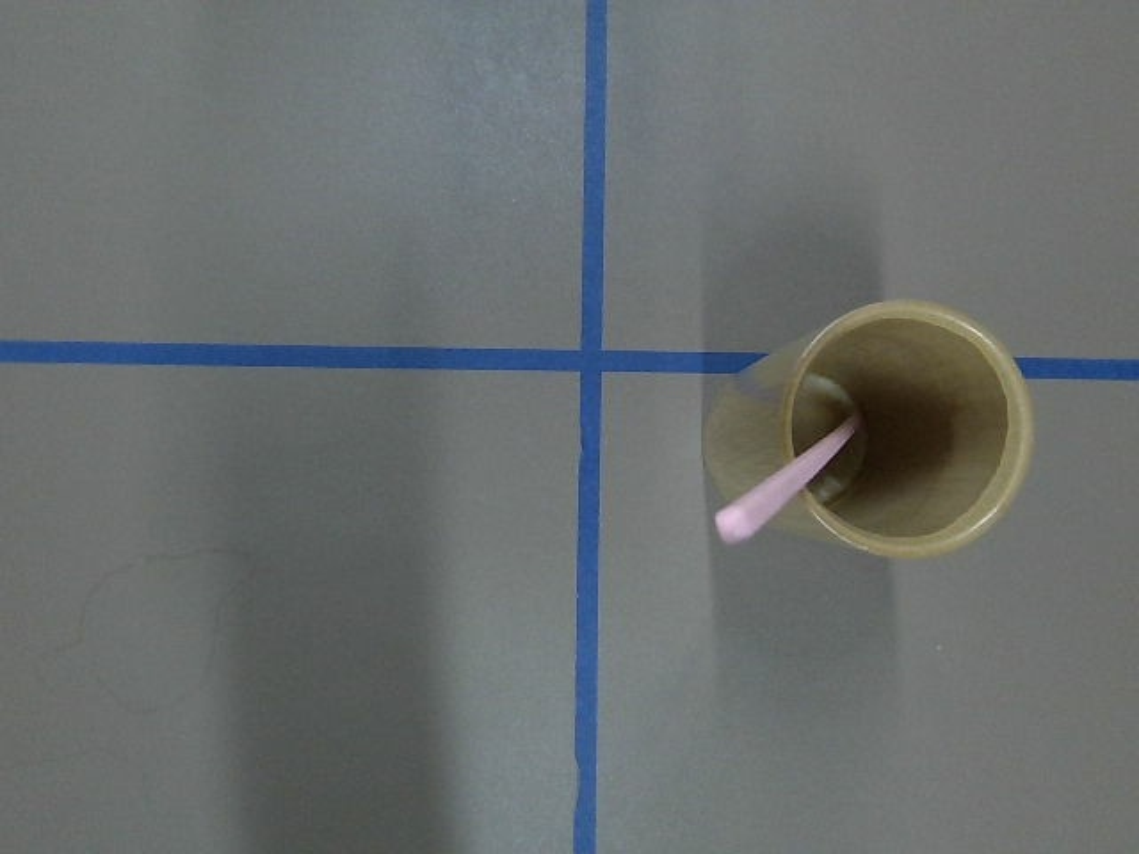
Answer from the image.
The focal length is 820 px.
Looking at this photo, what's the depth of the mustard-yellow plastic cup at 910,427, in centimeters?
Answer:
approx. 34.2 cm
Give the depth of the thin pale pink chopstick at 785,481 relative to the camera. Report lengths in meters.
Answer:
approx. 0.226 m
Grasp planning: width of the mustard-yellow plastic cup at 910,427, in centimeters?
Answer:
approx. 7.9 cm
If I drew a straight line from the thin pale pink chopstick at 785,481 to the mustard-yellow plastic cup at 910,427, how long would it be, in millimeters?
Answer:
approx. 142 mm
